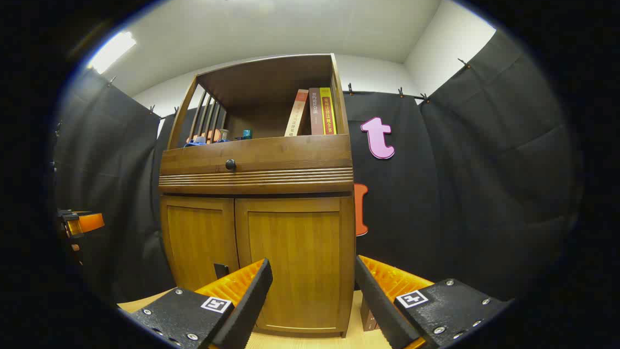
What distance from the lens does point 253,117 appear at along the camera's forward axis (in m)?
0.94

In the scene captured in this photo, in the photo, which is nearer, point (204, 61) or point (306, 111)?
point (306, 111)

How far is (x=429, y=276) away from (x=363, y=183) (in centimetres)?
86.4

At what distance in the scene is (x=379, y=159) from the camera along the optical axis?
3.229 feet

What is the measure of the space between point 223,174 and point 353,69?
7.176ft

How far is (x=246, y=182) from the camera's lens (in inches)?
15.92

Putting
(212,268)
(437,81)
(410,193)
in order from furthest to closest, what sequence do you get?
(437,81)
(410,193)
(212,268)

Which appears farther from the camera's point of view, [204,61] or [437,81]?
[204,61]

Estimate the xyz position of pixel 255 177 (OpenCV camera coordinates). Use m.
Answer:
(-0.130, 0.007, 0.408)

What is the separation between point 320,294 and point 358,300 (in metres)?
0.54

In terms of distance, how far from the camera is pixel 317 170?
16.11 inches

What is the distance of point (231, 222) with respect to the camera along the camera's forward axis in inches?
15.87

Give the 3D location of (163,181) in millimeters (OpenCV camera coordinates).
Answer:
(-458, 24, 412)

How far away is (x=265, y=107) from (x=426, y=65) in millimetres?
2108

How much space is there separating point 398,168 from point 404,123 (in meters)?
0.38

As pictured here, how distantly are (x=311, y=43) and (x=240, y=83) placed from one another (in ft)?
6.00

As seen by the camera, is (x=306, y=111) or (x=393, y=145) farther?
(x=393, y=145)

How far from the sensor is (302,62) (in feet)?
2.07

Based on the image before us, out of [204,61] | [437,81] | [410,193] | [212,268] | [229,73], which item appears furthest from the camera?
[204,61]

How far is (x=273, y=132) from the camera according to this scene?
2.988 feet

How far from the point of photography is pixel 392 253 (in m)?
0.86

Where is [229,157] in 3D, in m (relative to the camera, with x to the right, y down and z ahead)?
(-0.209, -0.051, 0.424)

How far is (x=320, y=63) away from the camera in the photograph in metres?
0.63
